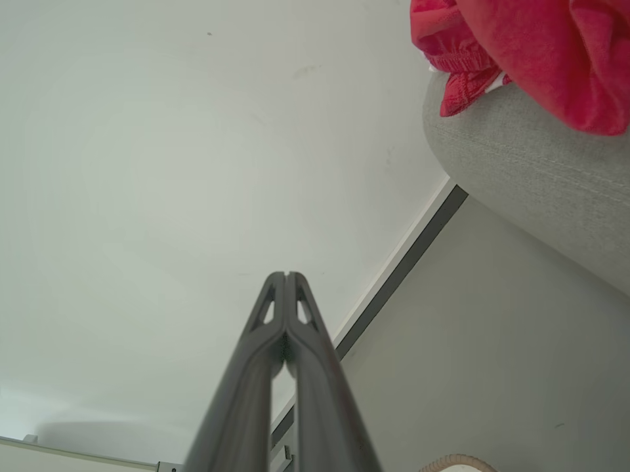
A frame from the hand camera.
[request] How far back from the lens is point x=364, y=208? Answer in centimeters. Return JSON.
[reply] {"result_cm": 70.1}
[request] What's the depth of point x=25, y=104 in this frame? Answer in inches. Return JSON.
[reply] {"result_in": 20.1}
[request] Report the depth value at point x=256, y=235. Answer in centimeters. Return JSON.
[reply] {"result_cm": 68.6}
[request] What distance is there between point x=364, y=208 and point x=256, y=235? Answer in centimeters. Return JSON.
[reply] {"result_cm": 23.9}
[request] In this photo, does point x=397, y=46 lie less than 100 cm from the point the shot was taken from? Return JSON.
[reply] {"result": true}
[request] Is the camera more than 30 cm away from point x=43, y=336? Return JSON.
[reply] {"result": true}
